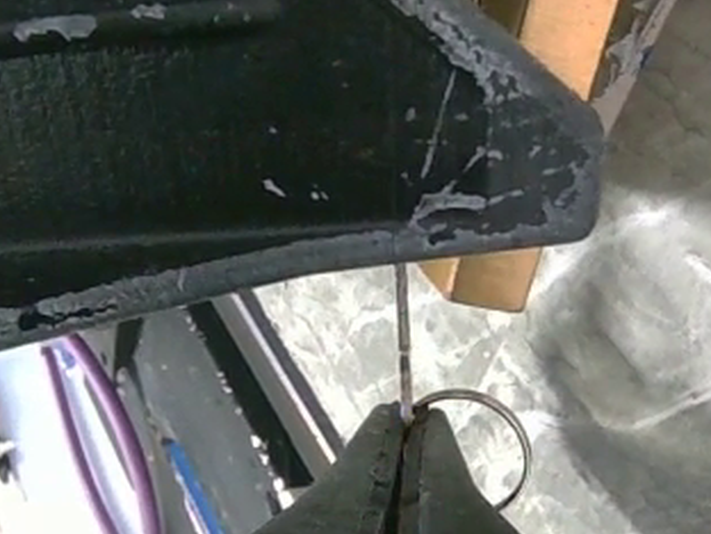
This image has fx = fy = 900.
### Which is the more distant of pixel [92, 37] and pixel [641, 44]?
pixel [641, 44]

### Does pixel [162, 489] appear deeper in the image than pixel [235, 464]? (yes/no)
yes

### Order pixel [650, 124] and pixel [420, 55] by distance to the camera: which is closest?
pixel [420, 55]

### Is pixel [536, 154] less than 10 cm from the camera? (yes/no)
yes

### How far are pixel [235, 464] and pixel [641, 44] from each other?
roughly 20.7 cm

